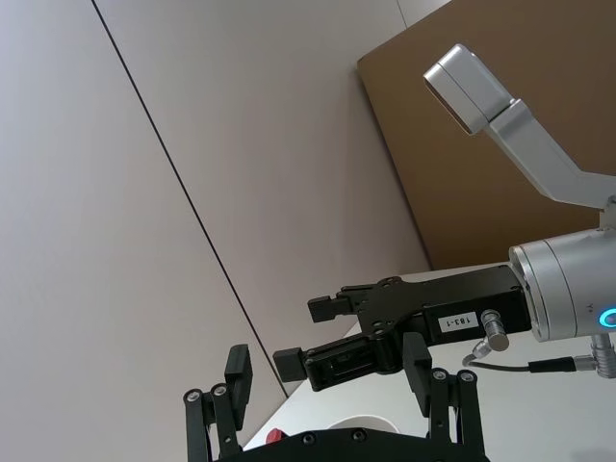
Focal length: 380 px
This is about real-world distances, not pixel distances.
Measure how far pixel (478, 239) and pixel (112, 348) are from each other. About 768 mm
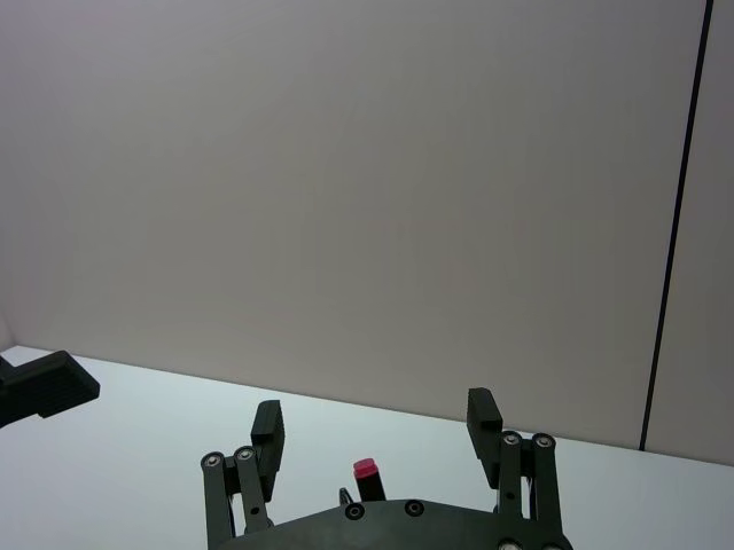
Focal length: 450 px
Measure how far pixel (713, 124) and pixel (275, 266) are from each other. About 430 mm
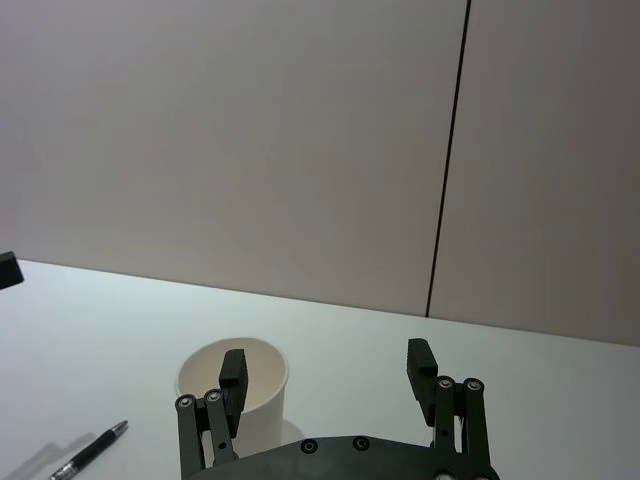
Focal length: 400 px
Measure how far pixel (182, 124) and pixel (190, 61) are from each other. About 86 mm
